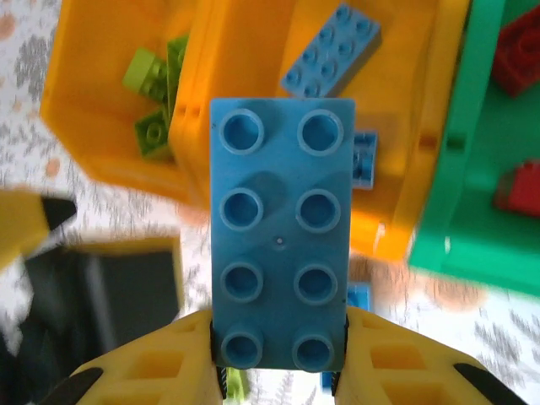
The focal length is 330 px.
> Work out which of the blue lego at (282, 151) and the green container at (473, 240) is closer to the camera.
The blue lego is nearer the lens.
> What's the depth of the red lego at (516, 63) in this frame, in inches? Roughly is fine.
Depth: 7 inches.
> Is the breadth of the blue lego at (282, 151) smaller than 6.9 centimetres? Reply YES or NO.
YES
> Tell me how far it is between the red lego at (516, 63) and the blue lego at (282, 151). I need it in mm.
171 millimetres
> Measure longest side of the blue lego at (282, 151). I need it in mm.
Roughly 60 millimetres at its longest.
